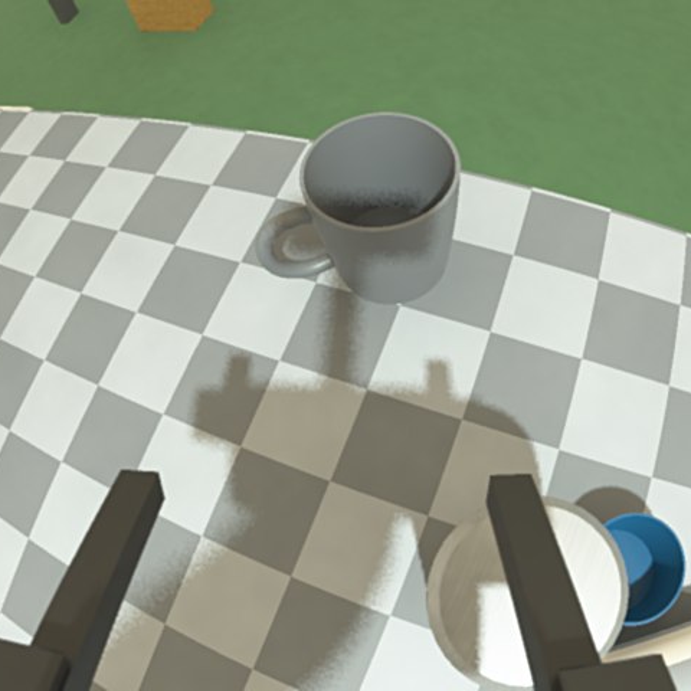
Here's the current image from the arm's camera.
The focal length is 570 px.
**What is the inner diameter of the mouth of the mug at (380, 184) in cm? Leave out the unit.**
7.9

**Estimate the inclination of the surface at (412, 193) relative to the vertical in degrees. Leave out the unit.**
6

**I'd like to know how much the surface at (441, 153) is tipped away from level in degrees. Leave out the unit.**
88

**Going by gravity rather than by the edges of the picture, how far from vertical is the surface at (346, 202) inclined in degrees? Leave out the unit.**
6

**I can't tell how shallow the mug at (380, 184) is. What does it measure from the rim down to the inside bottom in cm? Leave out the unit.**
7.7

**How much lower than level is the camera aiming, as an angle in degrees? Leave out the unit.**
64

